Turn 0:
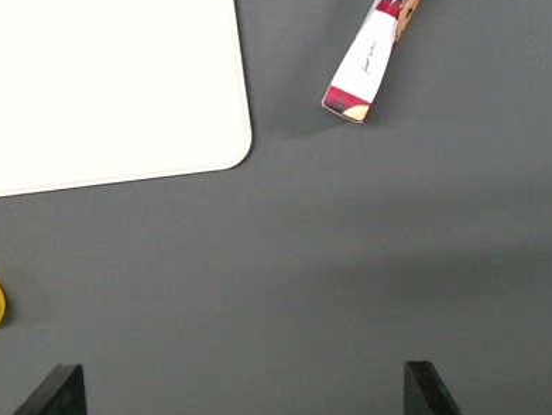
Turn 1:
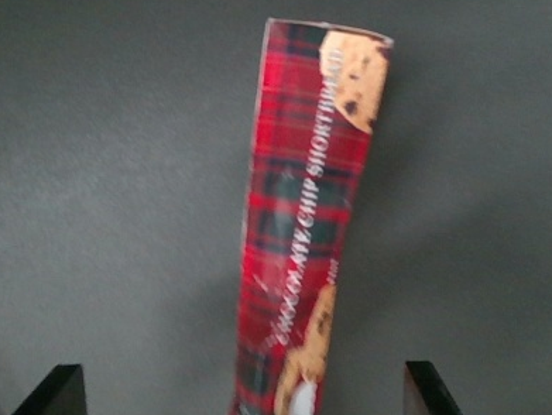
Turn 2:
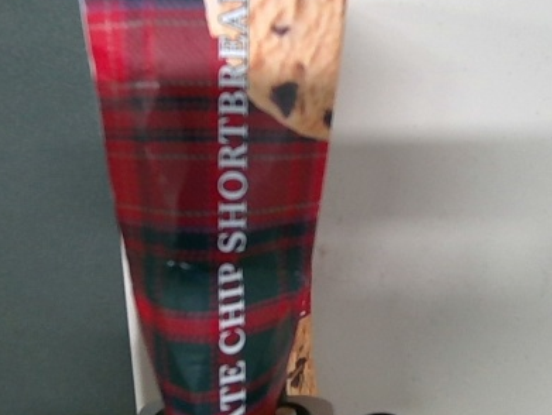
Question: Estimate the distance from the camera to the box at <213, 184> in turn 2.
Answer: 7.8 cm

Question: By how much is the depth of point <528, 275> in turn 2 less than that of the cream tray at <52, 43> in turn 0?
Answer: 34.5 cm

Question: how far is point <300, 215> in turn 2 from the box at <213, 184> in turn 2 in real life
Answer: 1.5 cm

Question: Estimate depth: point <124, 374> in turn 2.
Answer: 22.7 cm

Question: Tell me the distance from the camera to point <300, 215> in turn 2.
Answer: 8.5 cm

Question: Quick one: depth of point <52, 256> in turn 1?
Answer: 26.7 cm

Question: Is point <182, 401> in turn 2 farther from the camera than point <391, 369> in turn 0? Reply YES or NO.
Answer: NO

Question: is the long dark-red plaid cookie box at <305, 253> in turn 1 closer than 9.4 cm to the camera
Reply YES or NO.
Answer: NO

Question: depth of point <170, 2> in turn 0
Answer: 54.0 cm

